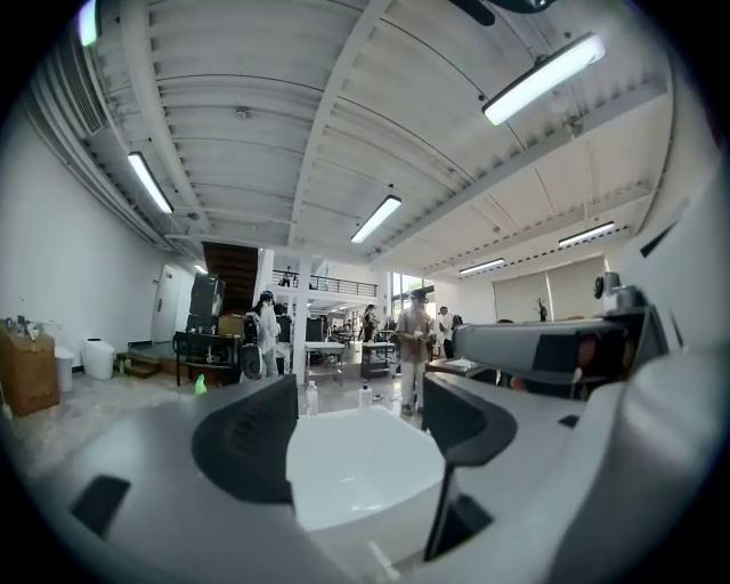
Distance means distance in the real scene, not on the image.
Going straight from the point at [221, 169] to the point at [281, 181] covers 0.77 metres.
When the point at [469, 208] and the point at [445, 267] are compared by camera distance, the farther is the point at [445, 267].
Of the point at [281, 181] and the point at [372, 201], the camera is farther from the point at [372, 201].
The depth of the point at [325, 386] is 2.87 metres.
The Euclidean distance from the point at [469, 208] to the point at [325, 386] measures 3.79 metres.
